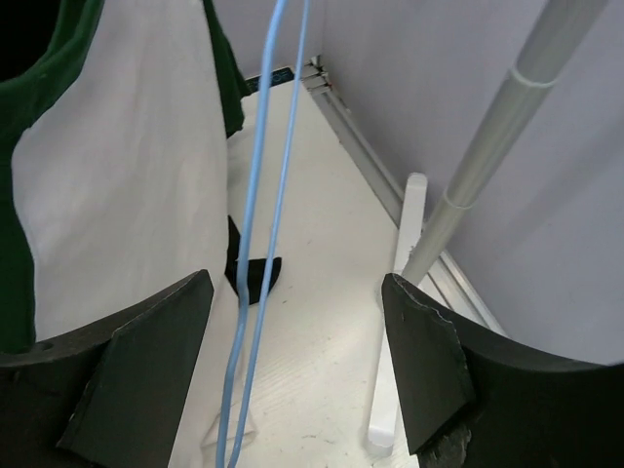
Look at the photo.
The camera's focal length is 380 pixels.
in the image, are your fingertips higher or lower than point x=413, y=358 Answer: Higher
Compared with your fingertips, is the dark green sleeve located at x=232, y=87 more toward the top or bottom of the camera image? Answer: Top
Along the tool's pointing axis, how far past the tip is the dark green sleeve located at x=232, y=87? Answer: 339 mm
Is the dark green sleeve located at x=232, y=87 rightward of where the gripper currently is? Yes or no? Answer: No
